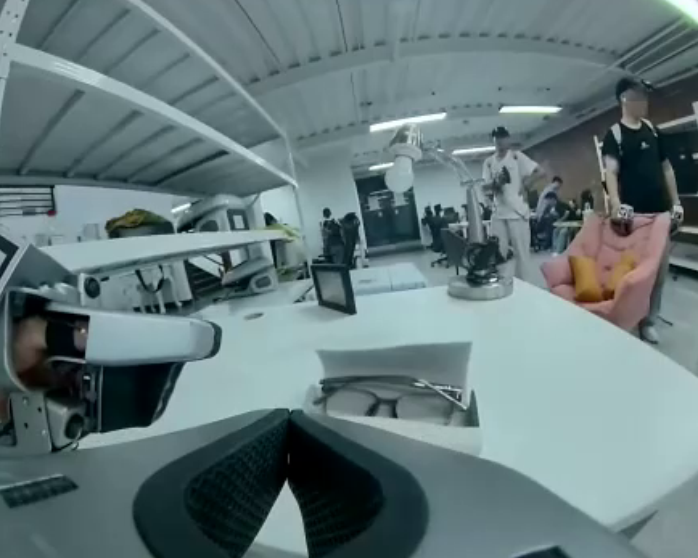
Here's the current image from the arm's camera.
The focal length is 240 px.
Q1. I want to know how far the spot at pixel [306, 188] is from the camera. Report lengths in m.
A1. 4.51 m.

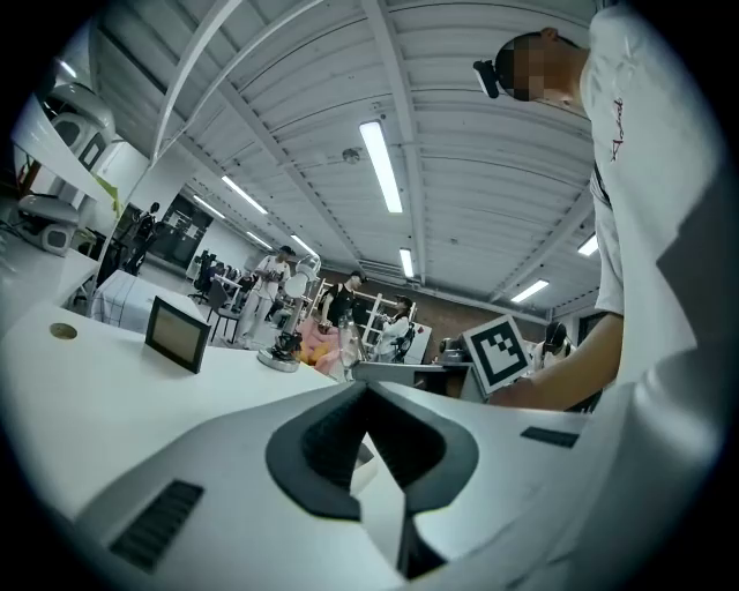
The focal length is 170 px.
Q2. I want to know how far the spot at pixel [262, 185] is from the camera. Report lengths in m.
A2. 2.97 m.

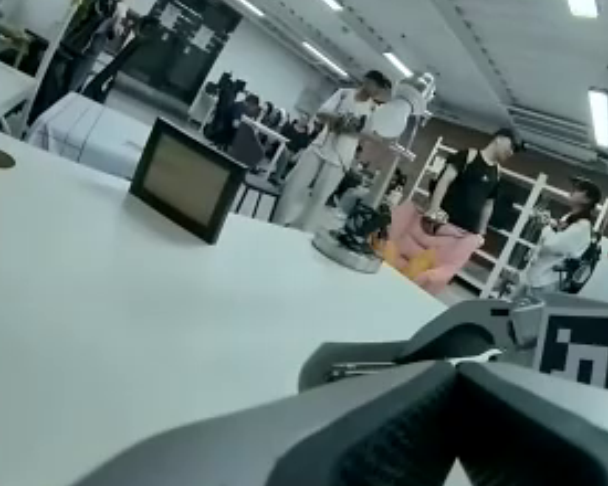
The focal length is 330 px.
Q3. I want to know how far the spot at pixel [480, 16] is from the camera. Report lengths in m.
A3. 2.57 m.

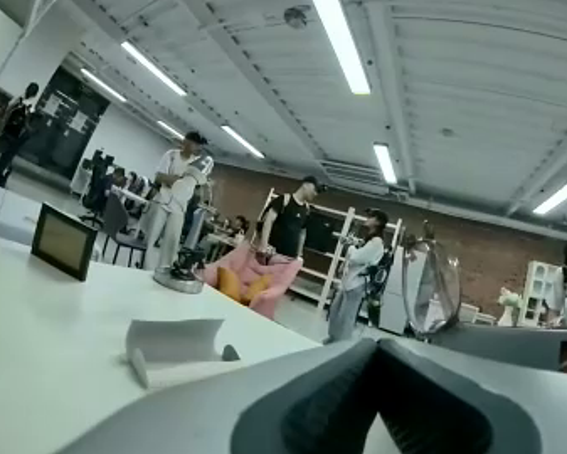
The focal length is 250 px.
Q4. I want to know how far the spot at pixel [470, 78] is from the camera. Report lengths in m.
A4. 1.65 m.

